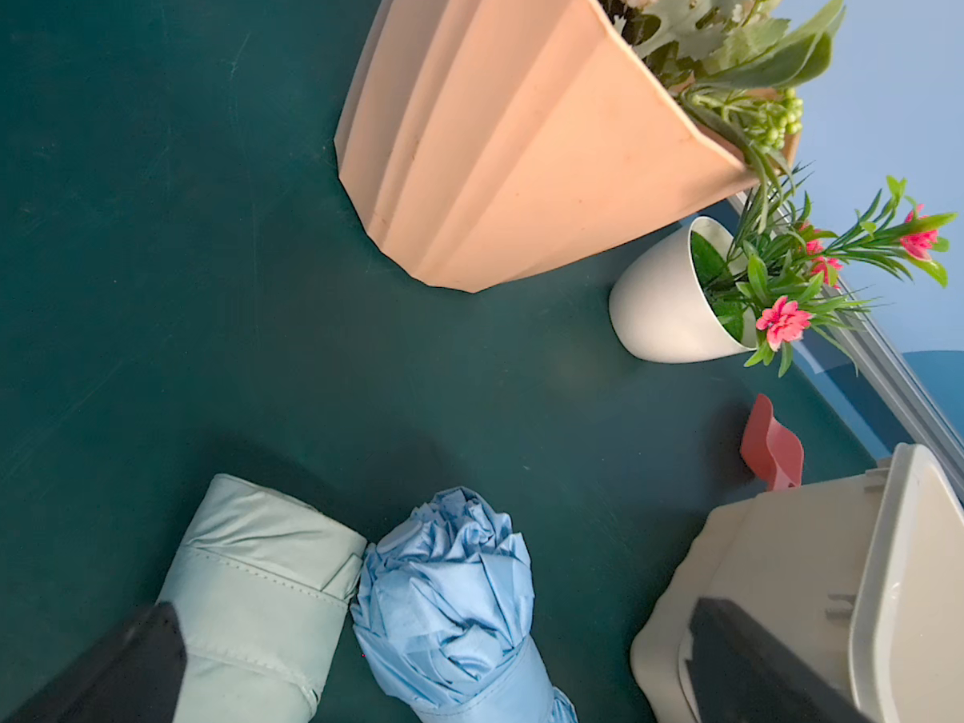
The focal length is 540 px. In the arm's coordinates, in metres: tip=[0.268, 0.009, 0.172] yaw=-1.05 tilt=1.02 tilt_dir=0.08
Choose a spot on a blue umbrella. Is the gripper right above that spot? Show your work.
Blue umbrella: pixel (445, 589)
Where the gripper would land: (225, 578)
Gap right in the picture ≈ 0.077 m
Gap up in the picture ≈ -0.005 m
Picture right, in the arm's axes = (cos(yaw), sin(yaw)) = (cos(-1.05), sin(-1.05)) = (0.498, -0.867)
Picture up, in the arm's axes = (-sin(yaw), cos(yaw)) = (0.867, 0.498)
Move = gap right * picture right + gap up * picture up = 0.077 * (0.498, -0.867) + (-0.005) * (0.867, 0.498) = (0.034, -0.069) m
Goal = tip + move = (0.268, 0.009) + (0.034, -0.069) = (0.302, -0.060) m
Length of the move = sqrt(0.034^2 + (-0.069)^2) = 0.077 m
Lined up (within 0.02 m)? 0.077 >= 0.02, so no
